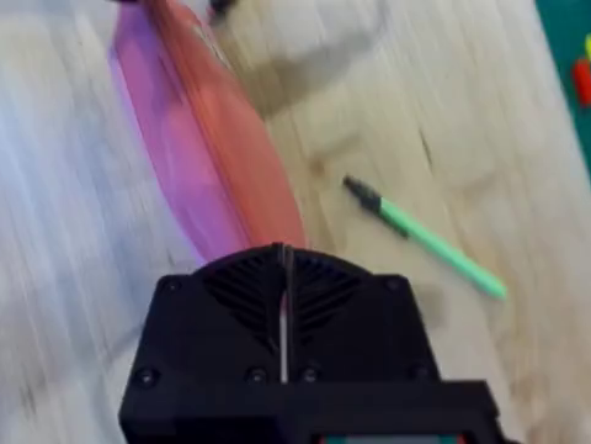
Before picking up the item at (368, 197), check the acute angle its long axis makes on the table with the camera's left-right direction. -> 39°
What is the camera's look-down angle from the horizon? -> 86°
